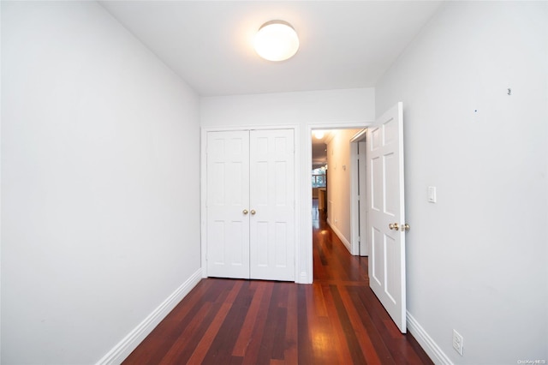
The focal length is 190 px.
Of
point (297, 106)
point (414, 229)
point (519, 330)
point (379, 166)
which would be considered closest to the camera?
point (519, 330)

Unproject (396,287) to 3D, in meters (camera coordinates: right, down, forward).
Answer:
(1.12, 0.96, 1.75)

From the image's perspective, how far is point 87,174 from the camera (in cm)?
122

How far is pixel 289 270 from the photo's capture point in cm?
257

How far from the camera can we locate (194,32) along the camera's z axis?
155cm

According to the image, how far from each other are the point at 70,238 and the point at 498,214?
2.36 meters

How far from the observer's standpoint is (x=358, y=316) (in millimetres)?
1883

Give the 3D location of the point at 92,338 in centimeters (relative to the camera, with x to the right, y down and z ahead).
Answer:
(-118, 101, 125)

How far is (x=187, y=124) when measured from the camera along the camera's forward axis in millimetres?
2404

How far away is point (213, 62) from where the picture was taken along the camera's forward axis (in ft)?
6.37

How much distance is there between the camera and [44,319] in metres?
1.01

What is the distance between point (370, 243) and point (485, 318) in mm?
1317

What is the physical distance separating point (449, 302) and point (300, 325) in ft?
3.82

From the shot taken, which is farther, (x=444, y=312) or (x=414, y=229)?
(x=414, y=229)

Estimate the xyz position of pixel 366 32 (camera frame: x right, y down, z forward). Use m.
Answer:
(0.75, -1.22, 1.56)

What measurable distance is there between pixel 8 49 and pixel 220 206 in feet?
6.87

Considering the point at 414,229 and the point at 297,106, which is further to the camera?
the point at 297,106

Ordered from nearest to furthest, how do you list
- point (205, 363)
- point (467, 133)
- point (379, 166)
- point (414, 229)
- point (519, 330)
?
point (519, 330)
point (467, 133)
point (205, 363)
point (414, 229)
point (379, 166)

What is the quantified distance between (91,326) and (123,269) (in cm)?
35

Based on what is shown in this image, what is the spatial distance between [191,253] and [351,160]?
305 cm

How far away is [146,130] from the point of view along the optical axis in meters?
1.72

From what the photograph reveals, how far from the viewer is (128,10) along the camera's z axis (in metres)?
1.35

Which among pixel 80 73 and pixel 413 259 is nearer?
pixel 80 73
